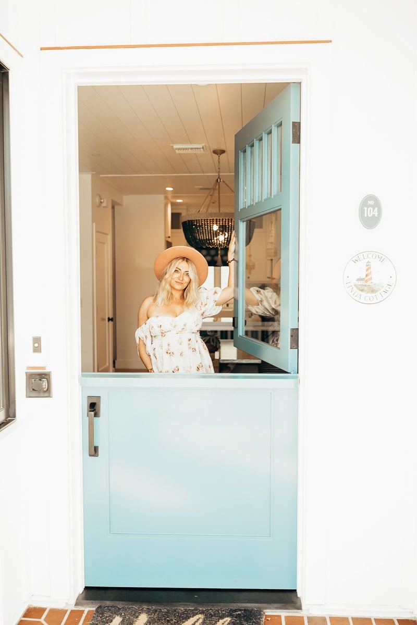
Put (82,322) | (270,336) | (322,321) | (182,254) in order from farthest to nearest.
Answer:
1. (82,322)
2. (182,254)
3. (270,336)
4. (322,321)

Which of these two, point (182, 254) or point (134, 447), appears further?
point (182, 254)

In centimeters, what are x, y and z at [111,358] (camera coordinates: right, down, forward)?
(-141, 67, 707)

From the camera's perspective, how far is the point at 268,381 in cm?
212

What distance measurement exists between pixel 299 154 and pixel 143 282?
5516 mm

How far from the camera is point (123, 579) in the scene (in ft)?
7.13

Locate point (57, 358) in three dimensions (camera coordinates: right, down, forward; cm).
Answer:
(-63, 19, 203)

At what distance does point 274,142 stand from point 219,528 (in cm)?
176

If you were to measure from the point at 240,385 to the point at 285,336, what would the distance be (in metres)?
0.29

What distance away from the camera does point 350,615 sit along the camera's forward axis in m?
2.03

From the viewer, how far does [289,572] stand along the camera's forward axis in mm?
2137

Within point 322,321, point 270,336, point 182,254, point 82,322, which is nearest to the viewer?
point 322,321

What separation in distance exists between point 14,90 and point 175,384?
1.37 meters

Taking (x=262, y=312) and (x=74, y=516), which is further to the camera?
(x=262, y=312)

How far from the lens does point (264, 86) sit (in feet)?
10.1

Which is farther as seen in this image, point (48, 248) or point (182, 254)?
point (182, 254)

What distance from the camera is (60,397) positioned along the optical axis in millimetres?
2043

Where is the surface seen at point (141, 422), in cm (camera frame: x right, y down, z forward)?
(-30, 49, 217)

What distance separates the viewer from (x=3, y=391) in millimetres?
1998

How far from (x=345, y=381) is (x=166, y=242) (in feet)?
19.1

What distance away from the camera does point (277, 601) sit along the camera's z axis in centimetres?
209

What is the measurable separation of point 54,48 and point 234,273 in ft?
4.71

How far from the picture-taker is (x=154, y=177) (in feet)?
20.0
